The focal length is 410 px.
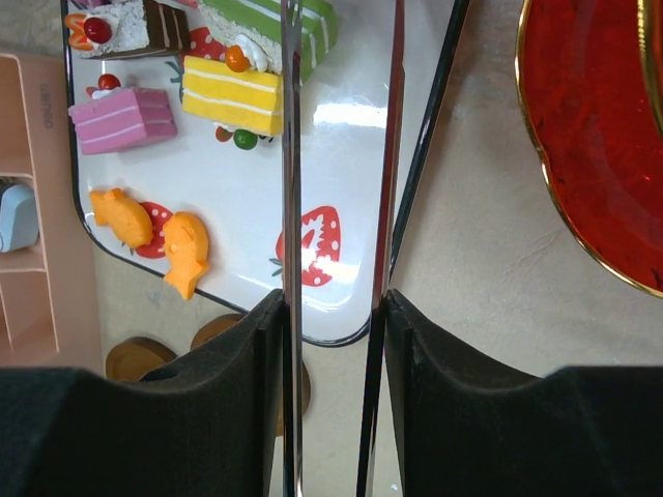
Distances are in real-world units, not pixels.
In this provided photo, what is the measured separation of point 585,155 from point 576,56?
45 millimetres

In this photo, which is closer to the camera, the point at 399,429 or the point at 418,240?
the point at 399,429

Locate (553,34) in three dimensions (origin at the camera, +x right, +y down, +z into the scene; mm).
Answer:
(96, -97, 178)

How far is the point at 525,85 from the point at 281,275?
7.40 inches

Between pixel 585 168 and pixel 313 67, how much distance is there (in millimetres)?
145

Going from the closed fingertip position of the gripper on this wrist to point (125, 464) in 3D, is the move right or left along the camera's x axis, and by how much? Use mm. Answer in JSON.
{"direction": "left", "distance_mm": 21}

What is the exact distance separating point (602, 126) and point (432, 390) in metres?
0.181

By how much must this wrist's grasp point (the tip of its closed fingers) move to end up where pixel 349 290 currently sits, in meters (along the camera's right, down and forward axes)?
(0.009, 0.008, 0.122)

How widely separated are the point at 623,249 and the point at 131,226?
312 mm

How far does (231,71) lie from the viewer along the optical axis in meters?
0.224

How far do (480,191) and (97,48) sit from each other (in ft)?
0.801

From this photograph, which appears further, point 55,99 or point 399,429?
point 55,99

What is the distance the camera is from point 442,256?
0.801 ft

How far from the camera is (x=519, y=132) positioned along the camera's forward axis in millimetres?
208

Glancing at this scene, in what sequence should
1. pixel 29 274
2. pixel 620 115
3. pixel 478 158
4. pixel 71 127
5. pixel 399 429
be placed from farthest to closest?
pixel 29 274
pixel 71 127
pixel 478 158
pixel 620 115
pixel 399 429

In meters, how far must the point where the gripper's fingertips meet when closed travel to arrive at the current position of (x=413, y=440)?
0.072

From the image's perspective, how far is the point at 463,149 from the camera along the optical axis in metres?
0.221

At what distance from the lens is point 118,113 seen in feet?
0.868

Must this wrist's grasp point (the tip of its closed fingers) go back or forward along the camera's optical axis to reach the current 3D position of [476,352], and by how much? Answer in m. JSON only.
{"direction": "back", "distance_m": 0.061}

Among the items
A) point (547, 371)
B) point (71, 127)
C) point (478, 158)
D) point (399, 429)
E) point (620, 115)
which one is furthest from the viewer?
point (71, 127)

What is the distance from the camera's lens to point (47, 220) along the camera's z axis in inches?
12.48

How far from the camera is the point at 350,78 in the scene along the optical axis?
22.8 centimetres

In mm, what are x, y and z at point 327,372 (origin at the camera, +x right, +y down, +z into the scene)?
(-8, 89, 306)

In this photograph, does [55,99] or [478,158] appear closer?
[478,158]

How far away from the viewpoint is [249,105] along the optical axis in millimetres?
227

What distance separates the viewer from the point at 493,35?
199mm

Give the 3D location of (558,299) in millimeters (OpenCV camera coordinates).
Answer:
(124, 26, 226)
